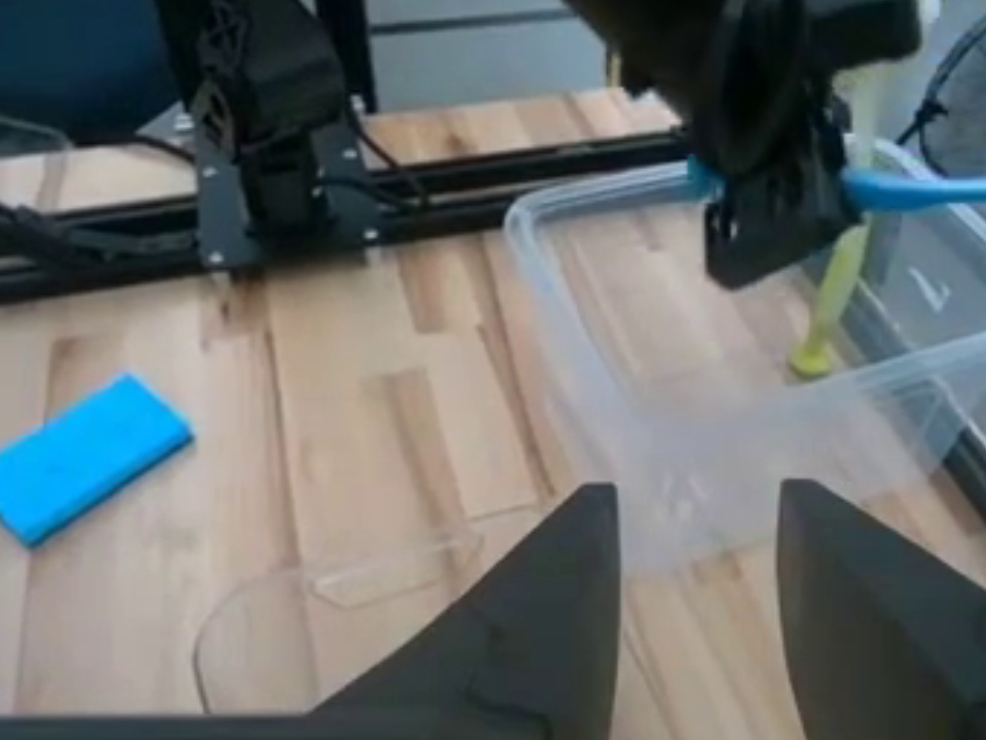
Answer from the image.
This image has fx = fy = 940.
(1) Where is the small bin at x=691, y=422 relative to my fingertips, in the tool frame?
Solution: right by 0.022m, then down by 0.114m, then forward by 0.278m
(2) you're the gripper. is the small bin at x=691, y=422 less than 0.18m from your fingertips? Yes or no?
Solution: no
